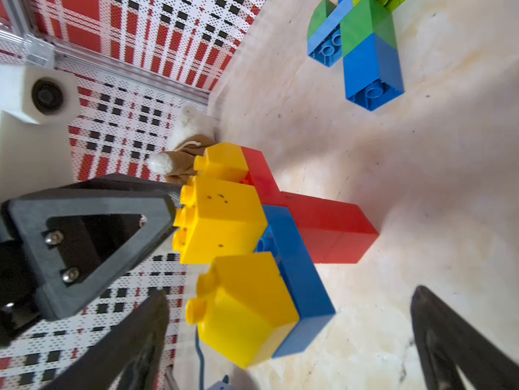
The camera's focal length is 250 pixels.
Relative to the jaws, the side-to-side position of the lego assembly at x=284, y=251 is 0.001 m left.
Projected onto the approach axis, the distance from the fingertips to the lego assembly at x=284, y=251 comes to 0.030 m.
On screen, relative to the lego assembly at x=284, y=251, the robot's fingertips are lower.
